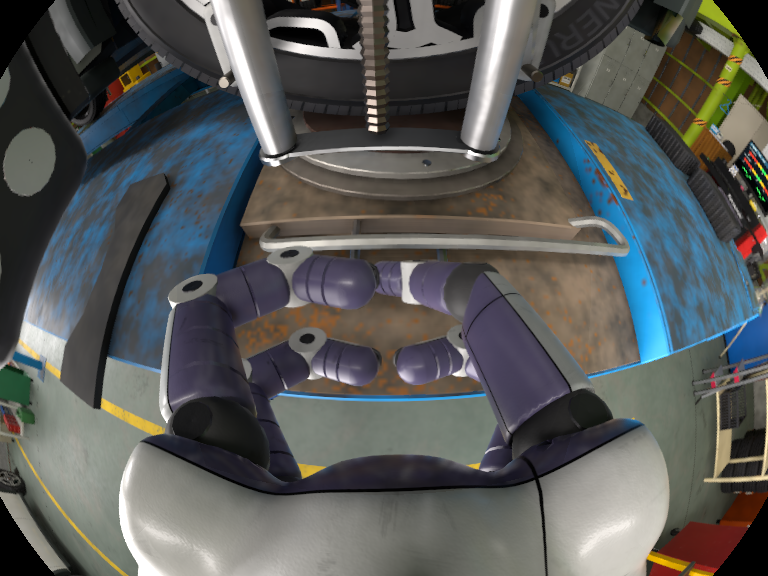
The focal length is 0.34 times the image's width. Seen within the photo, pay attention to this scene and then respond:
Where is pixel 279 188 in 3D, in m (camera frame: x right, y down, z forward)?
(-0.119, -0.113, 0.269)

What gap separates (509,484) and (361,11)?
6.19 inches

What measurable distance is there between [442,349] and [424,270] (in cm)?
5.0

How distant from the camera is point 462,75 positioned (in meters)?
0.206

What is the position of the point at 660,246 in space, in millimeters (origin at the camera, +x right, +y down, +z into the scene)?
(372, -56, 210)

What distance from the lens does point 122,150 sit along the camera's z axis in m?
0.361

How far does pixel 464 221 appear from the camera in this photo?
250 millimetres

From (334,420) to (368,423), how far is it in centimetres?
14.0

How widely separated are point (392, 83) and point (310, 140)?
0.164 m

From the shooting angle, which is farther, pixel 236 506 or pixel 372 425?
pixel 372 425

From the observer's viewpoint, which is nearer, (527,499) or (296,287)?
(527,499)

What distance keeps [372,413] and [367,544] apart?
3.522 ft

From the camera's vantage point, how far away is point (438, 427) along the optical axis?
37.48 inches

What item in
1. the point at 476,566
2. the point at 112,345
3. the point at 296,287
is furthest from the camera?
the point at 112,345

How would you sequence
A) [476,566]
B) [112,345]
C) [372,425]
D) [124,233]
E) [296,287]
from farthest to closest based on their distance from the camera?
1. [372,425]
2. [124,233]
3. [112,345]
4. [296,287]
5. [476,566]

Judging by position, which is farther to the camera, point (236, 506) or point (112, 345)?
point (112, 345)

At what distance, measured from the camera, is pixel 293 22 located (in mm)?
149

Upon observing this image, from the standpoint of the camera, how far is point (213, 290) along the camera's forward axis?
0.336 feet

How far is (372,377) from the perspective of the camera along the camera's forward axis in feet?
0.502

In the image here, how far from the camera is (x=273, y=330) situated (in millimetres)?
230

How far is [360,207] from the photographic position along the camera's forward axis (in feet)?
0.827

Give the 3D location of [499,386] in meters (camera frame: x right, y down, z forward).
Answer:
(0.033, 0.029, 0.068)

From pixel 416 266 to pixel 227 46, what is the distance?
159 mm
